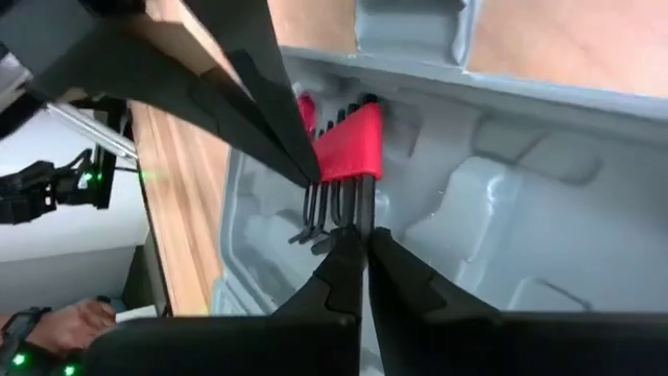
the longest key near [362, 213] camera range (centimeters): 11.1
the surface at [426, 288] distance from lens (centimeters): 6.7
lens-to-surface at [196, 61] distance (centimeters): 10.0
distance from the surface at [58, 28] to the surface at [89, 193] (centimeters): 64.8
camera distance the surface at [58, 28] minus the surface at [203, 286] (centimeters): -20.4
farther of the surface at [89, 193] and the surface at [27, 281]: surface at [27, 281]
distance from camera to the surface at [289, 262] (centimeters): 17.7
